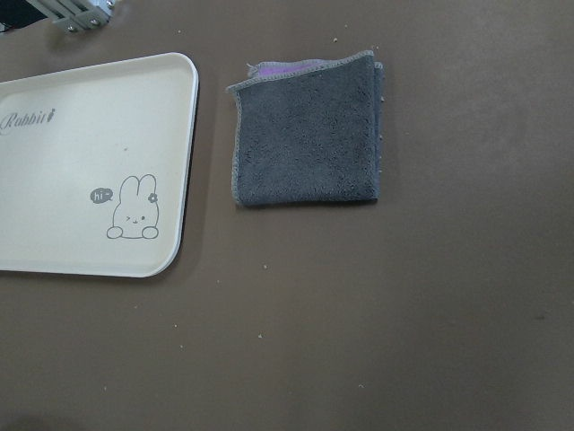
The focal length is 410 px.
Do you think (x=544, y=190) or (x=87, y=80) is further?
(x=87, y=80)

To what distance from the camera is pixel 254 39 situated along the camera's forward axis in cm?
39.3

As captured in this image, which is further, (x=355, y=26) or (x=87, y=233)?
(x=87, y=233)

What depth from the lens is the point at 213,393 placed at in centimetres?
33.4

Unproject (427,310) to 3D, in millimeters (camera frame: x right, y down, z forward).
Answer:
(100, 68, 294)

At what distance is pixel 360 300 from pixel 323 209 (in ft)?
0.252

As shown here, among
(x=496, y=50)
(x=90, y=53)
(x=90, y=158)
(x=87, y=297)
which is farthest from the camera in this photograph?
(x=90, y=53)

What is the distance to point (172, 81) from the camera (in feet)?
1.359

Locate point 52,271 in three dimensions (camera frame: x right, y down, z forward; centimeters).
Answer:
(-23.2, 5.7, 40.7)

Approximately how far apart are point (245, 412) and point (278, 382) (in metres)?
0.036

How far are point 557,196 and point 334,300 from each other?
17.1 cm

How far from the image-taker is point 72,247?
16.26 inches

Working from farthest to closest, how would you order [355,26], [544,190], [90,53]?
[90,53] → [355,26] → [544,190]

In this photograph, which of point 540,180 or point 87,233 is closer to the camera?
point 540,180

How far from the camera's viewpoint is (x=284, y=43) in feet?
1.249

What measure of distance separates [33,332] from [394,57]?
425mm

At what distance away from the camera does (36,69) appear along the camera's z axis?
0.491 meters

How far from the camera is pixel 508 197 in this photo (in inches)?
11.46

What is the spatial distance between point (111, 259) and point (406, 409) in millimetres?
287

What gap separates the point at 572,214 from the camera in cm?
27.6

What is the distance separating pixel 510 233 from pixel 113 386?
34.8 centimetres

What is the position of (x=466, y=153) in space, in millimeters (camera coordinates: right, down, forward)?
(133, -45, 307)

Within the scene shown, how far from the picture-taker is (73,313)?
1.303 ft
